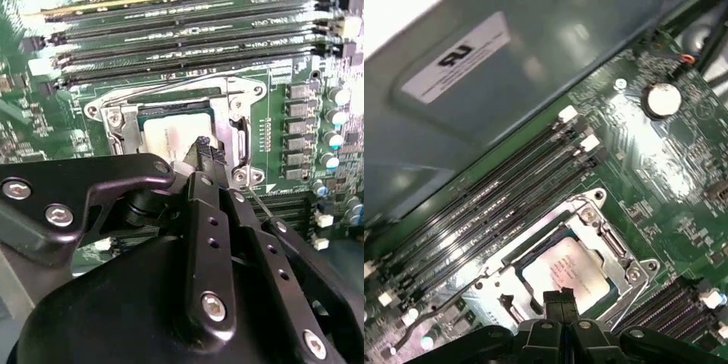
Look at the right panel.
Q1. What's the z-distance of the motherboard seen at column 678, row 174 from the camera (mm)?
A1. Around 188 mm.

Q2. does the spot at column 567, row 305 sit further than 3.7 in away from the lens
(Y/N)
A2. Y

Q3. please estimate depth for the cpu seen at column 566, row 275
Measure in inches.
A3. 7.1 in.

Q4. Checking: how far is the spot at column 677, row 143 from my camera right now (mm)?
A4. The depth is 188 mm.

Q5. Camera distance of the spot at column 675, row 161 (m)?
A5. Somewhere near 0.188 m.

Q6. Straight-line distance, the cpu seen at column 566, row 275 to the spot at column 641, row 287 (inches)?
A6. Best guess: 1.9 in.

